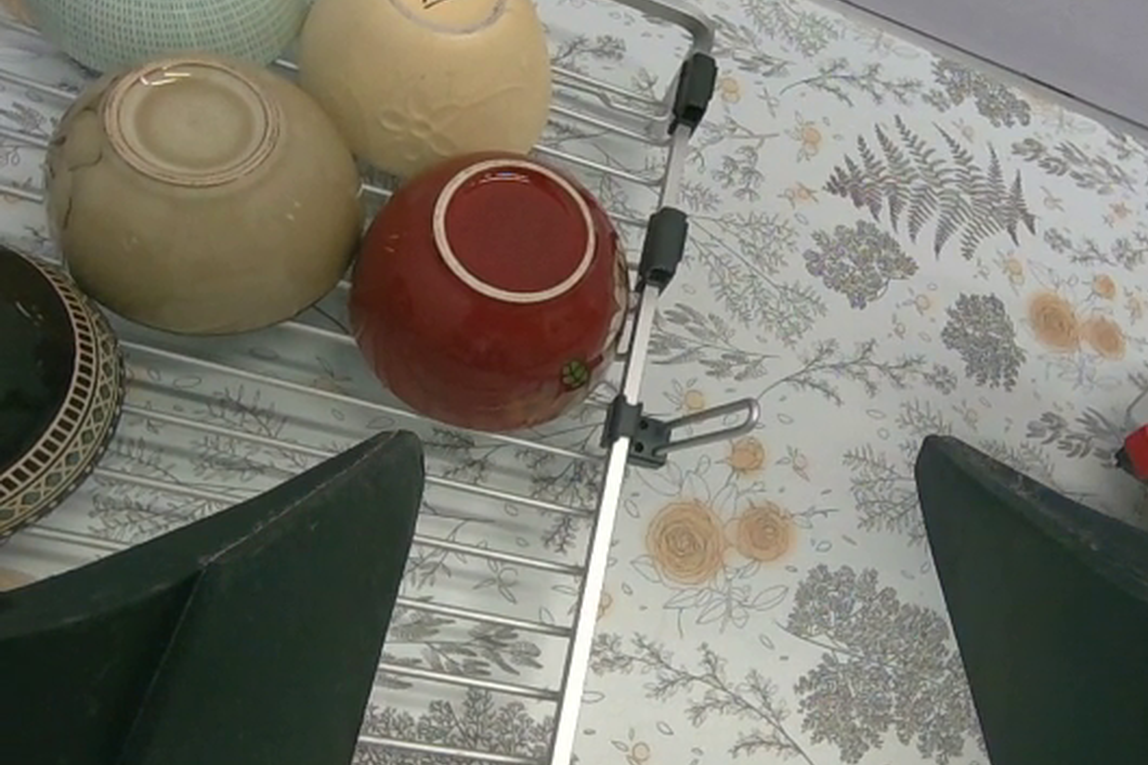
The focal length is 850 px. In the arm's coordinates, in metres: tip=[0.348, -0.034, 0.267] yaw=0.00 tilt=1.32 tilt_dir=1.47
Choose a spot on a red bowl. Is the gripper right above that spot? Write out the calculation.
Red bowl: at (488, 280)
Spot straight below the gripper: (467, 615)
Gap right in the image ≈ -0.018 m, after correcting for the viewing angle (in raw pixels, the point is right of the landing spot)
Gap up in the image ≈ 0.100 m
Image right, in the arm's axes = (cos(yaw), sin(yaw)) = (cos(0.00), sin(0.00)) = (1.000, 0.000)
Image up, in the arm's axes = (-sin(yaw), cos(yaw)) = (0.000, 1.000)
Move = gap right × image right + gap up × image up = -0.018 × (1.000, 0.000) + 0.100 × (0.000, 1.000) = (-0.018, 0.100) m
Goal = tip + move = (0.348, -0.034) + (-0.018, 0.100) = (0.330, 0.066) m
Length of the move = √((-0.018)² + 0.100²) = 0.102 m
Lined up (within 0.02 m)? 0.102 ≥ 0.02, so no
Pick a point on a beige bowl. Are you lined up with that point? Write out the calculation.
Beige bowl: at (204, 187)
Spot straight below the gripper: (467, 615)
Gap right in the image ≈ -0.114 m
Gap up in the image ≈ 0.119 m
Image right, in the arm's axes = (cos(yaw), sin(yaw)) = (cos(0.00), sin(0.00)) = (1.000, 0.000)
Image up, in the arm's axes = (-sin(yaw), cos(yaw)) = (0.000, 1.000)
Move = gap right × image right + gap up × image up = -0.114 × (1.000, 0.000) + 0.119 × (0.000, 1.000) = (-0.114, 0.119) m
Goal = tip + move = (0.348, -0.034) + (-0.114, 0.119) = (0.234, 0.085) m
Length of the move = √((-0.114)² + 0.119²) = 0.165 m
Lined up (within 0.02 m)? 0.165 ≥ 0.02, so no
